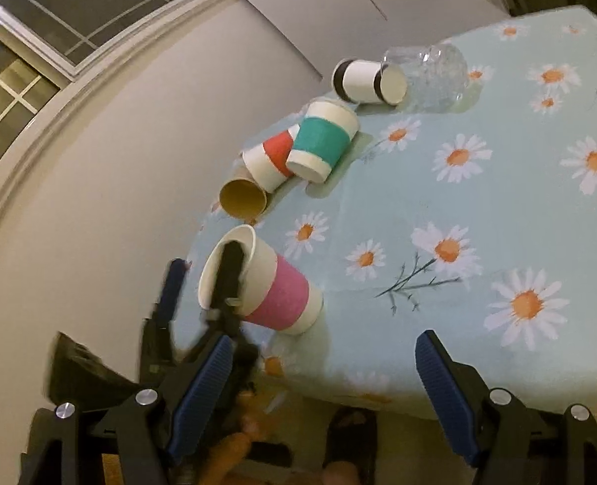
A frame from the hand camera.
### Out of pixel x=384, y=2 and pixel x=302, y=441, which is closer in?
pixel x=302, y=441

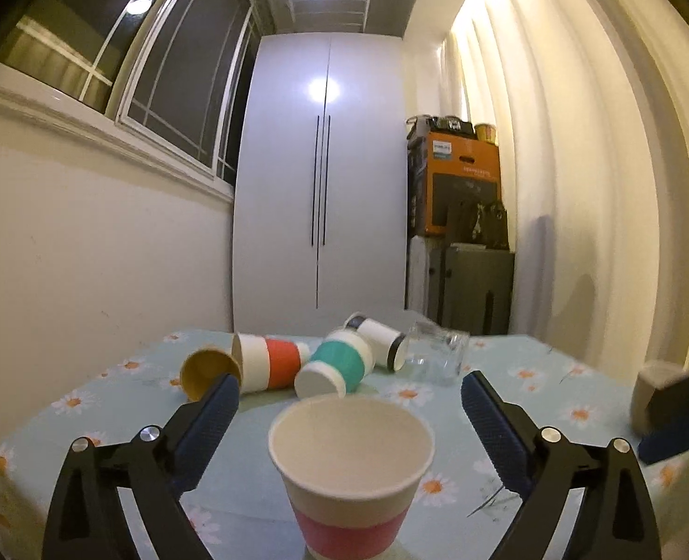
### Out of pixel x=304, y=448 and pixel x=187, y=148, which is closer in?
pixel x=304, y=448

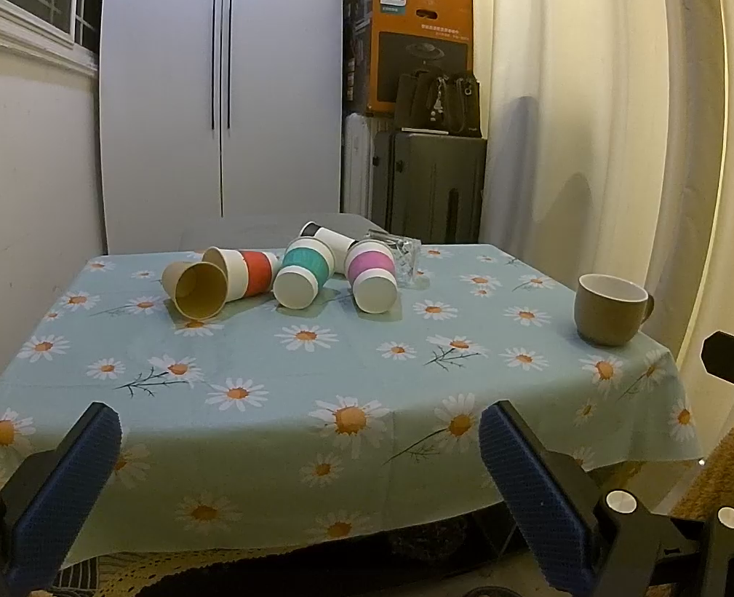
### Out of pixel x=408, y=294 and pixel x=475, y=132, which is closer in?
pixel x=408, y=294

